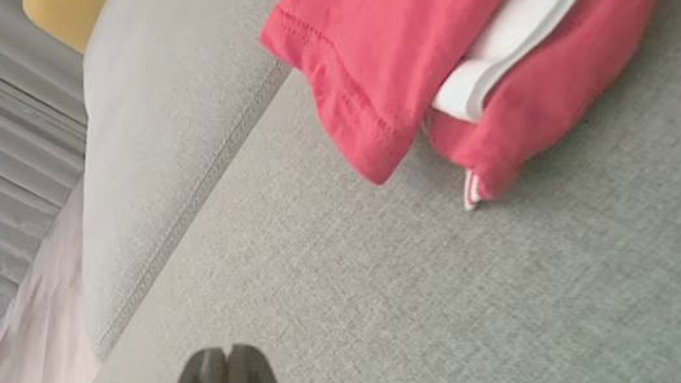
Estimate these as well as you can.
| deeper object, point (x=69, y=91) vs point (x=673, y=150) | point (x=69, y=91) |
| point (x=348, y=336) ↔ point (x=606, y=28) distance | 11 centimetres |
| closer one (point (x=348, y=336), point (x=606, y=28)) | point (x=606, y=28) |
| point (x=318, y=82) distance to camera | 25 centimetres |
